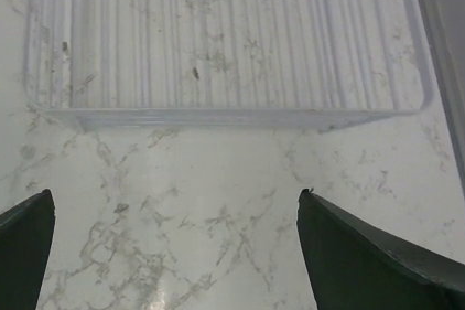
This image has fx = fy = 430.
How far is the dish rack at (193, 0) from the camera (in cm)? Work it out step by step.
True span: about 43.0 cm
Edges: (29, 4), (415, 4)
Apparent span = 415 - 29 = 386 px
Distance from the camera = focal length * true span / apparent span = 430 * 43.0 / 386 = 47.9 cm
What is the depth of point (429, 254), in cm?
9.3
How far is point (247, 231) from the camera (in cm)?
39.5
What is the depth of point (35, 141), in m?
0.38
